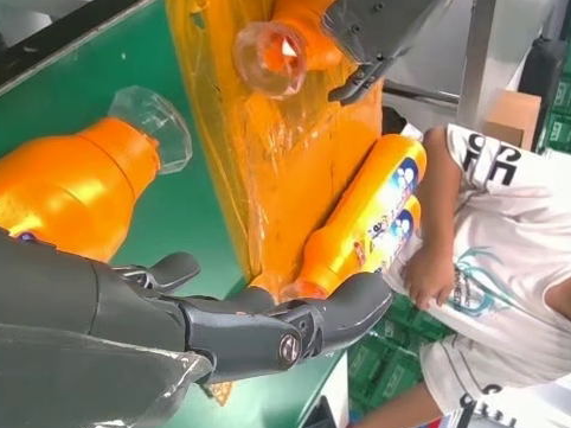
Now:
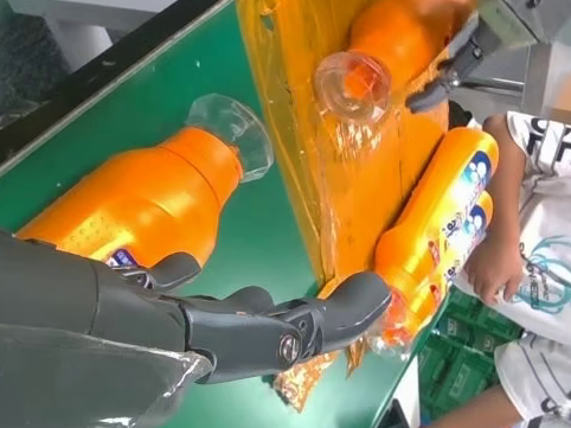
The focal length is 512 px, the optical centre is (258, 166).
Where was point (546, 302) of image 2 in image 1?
[468, 307]
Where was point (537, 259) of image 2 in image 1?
[463, 266]
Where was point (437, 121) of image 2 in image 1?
[370, 126]
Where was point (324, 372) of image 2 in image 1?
hidden
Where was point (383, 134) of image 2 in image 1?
[315, 136]
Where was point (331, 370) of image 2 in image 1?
hidden
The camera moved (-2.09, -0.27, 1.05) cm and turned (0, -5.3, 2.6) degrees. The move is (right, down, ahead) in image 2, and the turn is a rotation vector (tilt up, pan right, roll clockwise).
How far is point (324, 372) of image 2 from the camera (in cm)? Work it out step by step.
Match in image 1: hidden, so can't triangulate
Depth by eye ~ 60.8 cm
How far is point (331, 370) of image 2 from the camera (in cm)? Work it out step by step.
Match in image 1: hidden, so can't triangulate
Depth by eye ~ 63.1 cm
